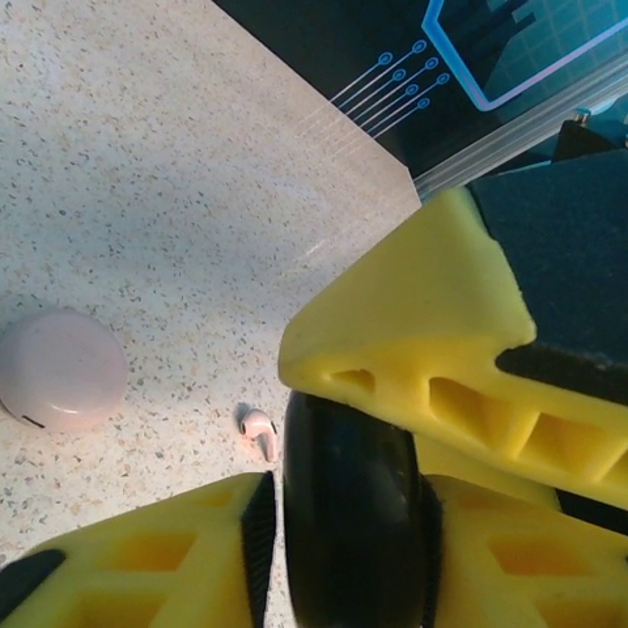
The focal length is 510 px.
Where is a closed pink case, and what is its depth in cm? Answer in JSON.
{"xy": [59, 370], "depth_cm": 18.9}
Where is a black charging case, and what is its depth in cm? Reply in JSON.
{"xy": [349, 510], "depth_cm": 7.0}
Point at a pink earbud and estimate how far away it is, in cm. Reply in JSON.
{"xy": [259, 429], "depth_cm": 27.9}
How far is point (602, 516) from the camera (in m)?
0.112
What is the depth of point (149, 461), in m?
0.227
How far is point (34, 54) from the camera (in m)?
0.271
